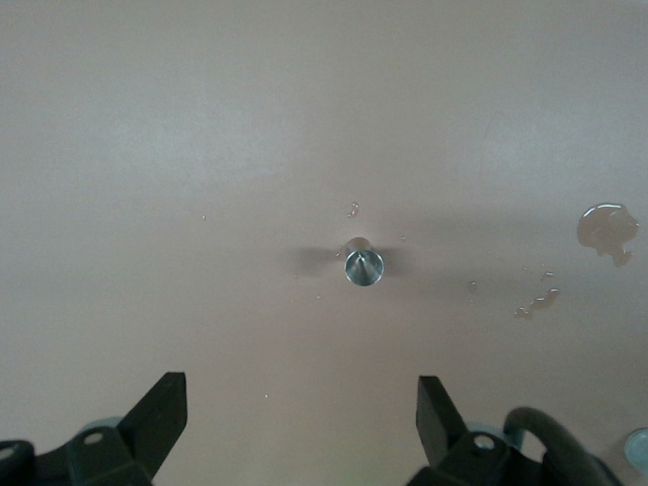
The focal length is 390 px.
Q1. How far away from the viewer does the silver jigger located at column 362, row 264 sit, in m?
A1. 0.519 m, roughly.

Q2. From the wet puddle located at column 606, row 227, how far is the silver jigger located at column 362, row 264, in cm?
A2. Roughly 39.6 cm.

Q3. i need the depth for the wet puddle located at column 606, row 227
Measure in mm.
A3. It's about 599 mm away.

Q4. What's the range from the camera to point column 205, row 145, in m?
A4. Point column 205, row 145 sits about 0.580 m away.

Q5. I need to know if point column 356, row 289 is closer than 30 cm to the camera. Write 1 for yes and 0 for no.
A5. 0

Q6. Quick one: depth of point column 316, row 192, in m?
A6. I'd say 0.592 m.

